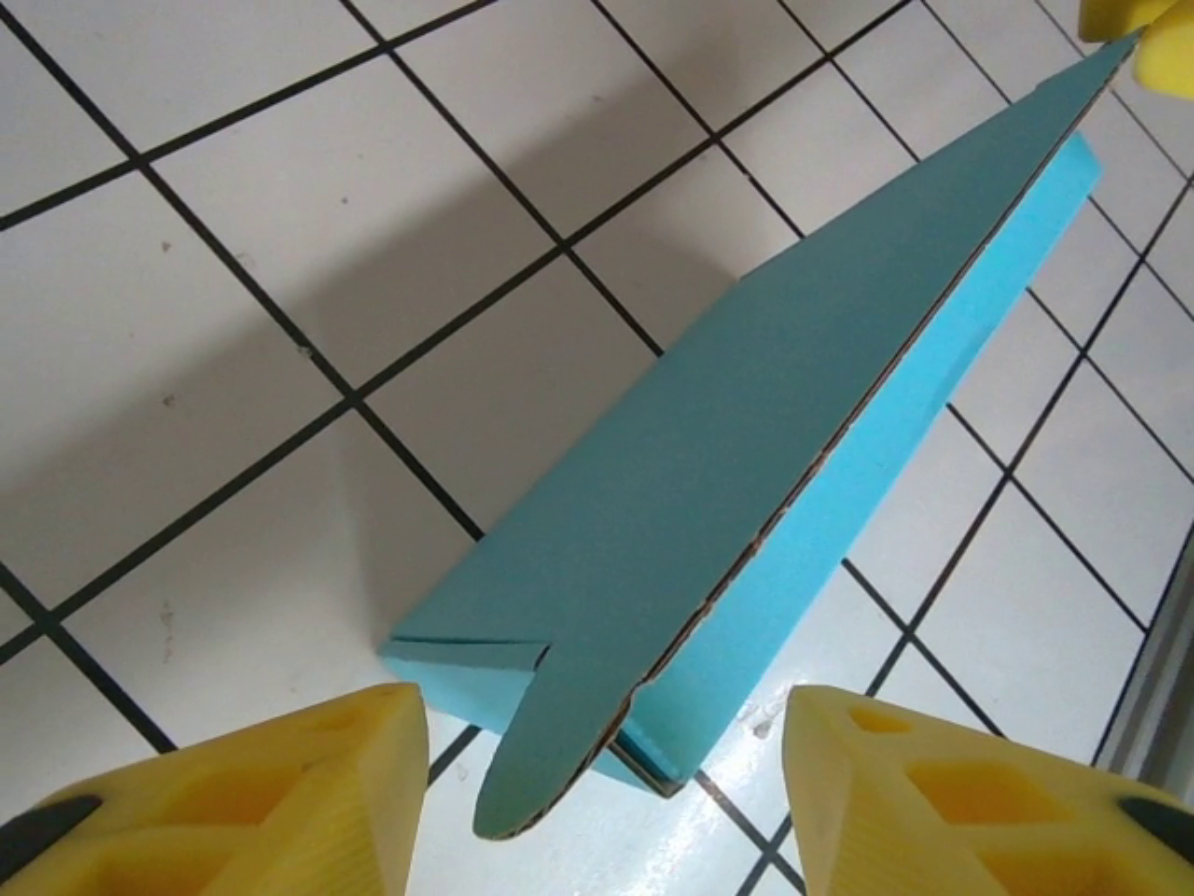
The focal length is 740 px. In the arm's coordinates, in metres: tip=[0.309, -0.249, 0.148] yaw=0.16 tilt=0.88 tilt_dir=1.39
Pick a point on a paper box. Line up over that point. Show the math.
Paper box: at (607, 630)
Where the gripper would land: (604, 721)
Offset right in the picture ≈ 0.002 m
Offset up in the picture ≈ 0.012 m
Picture right, in the arm's axes = (cos(yaw), sin(yaw)) = (cos(0.16), sin(0.16)) = (0.987, 0.159)
Picture up, in the arm's axes = (-sin(yaw), cos(yaw)) = (-0.159, 0.987)
Move = offset right × picture right + offset up × picture up = 0.002 × (0.987, 0.159) + 0.012 × (-0.159, 0.987) = (0.000, 0.012) m
Target = tip + move = (0.309, -0.249) + (0.000, 0.012) = (0.309, -0.237) m
Distance to move = √(0.000² + 0.012²) = 0.012 m
Lined up to begin with (within 0.02 m)? 0.012 < 0.02, so yes
